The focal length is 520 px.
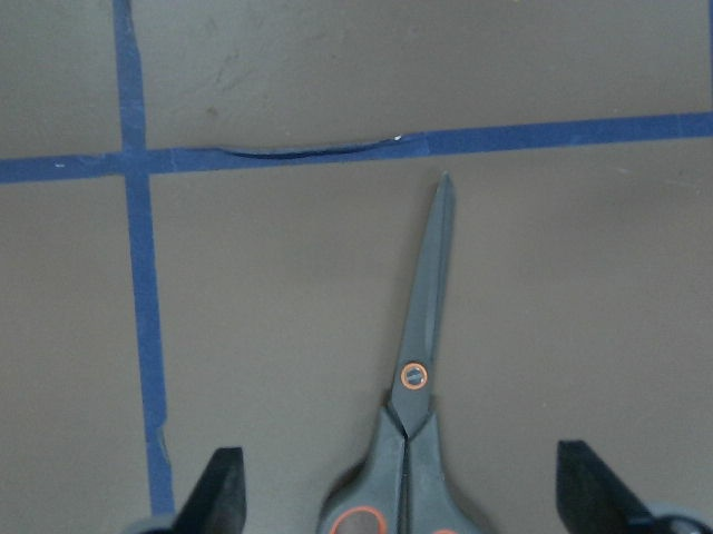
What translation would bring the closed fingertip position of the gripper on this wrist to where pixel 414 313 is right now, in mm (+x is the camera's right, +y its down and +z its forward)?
(11, -40, 48)

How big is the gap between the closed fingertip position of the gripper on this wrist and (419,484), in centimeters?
5.7

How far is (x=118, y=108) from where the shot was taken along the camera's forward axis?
0.210 meters

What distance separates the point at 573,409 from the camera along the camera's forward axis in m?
0.215

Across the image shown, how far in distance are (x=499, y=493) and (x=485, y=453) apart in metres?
0.018

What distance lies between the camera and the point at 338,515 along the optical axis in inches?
8.24

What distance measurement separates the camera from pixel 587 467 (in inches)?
5.01

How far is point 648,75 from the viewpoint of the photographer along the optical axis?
208mm

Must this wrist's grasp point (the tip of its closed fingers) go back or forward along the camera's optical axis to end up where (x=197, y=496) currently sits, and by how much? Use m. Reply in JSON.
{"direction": "back", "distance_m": 0.042}

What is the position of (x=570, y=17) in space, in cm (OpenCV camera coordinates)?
(8.6, -10.1, 20.7)

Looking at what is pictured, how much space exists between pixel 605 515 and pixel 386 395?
0.108 meters

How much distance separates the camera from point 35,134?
21.1cm

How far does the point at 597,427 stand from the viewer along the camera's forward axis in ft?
0.707

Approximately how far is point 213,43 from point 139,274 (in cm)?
9.9

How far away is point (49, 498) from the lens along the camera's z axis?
0.219m

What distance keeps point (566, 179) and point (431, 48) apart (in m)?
0.076

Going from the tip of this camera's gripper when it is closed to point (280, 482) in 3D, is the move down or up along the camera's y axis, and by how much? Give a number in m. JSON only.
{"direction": "down", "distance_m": 0.032}

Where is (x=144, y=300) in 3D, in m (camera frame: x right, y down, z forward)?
(-0.089, 0.013, 0.214)

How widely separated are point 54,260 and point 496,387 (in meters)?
0.191

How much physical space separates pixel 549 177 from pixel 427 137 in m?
0.052

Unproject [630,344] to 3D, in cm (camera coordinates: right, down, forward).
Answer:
(11.3, 3.1, 21.4)

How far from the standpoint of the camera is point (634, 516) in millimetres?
110
